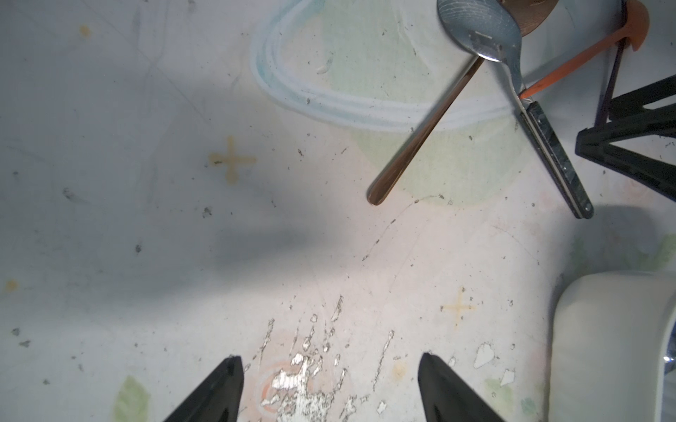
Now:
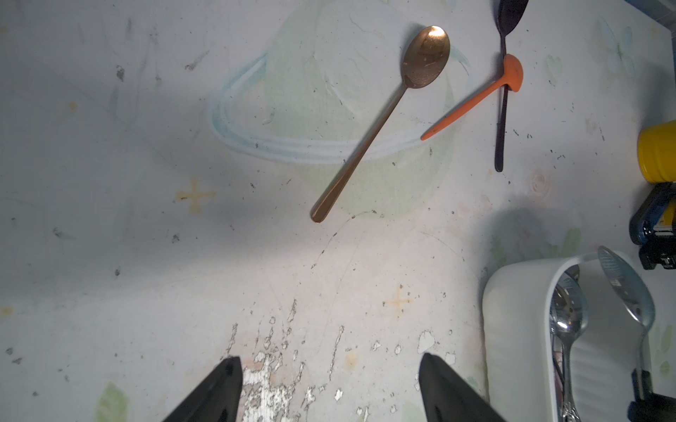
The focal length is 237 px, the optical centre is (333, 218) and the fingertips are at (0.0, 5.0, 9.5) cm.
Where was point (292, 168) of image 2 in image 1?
[349, 134]
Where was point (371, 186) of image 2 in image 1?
[441, 165]
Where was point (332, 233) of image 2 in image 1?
[390, 219]
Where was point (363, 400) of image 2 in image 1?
[408, 415]
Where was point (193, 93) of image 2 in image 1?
[234, 24]
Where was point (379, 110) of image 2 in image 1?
[460, 66]
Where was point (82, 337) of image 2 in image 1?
[97, 322]
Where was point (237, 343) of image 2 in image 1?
[273, 341]
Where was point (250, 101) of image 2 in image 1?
[303, 41]
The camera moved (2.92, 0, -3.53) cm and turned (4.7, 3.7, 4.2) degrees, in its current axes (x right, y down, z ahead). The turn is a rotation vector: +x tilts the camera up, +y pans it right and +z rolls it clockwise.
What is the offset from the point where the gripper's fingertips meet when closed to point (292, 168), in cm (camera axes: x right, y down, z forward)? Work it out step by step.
Match in image 1: (349, 134)
Lens distortion: small
Corrected for the turn = (349, 134) rotated by (-4.7, -3.7, -4.2) degrees = (328, 155)
Parallax in x = 328 - 292 = 36 px
Pixels from centre = 328 - 333 = -5 px
Depth = (focal length * move right - pixels from centre * move ahead) / parallax = (237 * 2.92 - (-5) * (-3.53)) / 36 = (692.04 - 17.65) / 36 = 674.39 / 36 = 18.7 cm
Right of the camera: about -3.2 cm
Down from the camera: about -3.7 cm
Offset = (right, down, depth) - fingertips = (-3.2, -3.7, 18.7) - (0.0, 5.0, 9.5) = (-3.2, -8.7, 9.2) cm
Between the fingers? no
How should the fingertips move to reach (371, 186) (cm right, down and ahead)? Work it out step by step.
Match in image 1: (441, 165)
Lens distortion: small
Corrected for the turn = (441, 165) rotated by (-4.7, -3.7, -4.2) degrees = (418, 179)
Parallax in x = 418 - 371 = 47 px
Pixels from centre = 418 - 333 = 85 px
Depth = (focal length * move right - pixels from centre * move ahead) / parallax = (237 * 2.92 - 85 * (-3.53)) / 47 = (692.04 - (-300.05)) / 47 = 992.09 / 47 = 21.1 cm
Right of the camera = (x - centre x) * depth / focal length = (371 - 333) * 21.1 / 237 = 3.4 cm
Down from the camera = (y - centre y) * depth / focal length = (186 - 218) * 21.1 / 237 = -2.8 cm
Offset = (right, down, depth) - fingertips = (3.4, -2.8, 21.1) - (0.0, 5.0, 9.5) = (3.4, -7.8, 11.6) cm
Between the fingers? no
